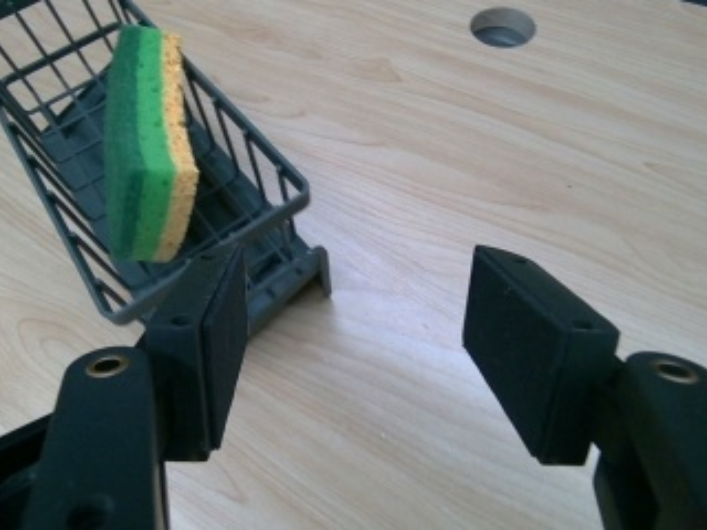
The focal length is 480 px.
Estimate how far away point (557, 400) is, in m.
0.07
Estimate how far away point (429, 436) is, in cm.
23.9
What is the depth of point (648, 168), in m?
0.30
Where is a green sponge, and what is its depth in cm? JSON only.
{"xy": [151, 171], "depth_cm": 18.6}
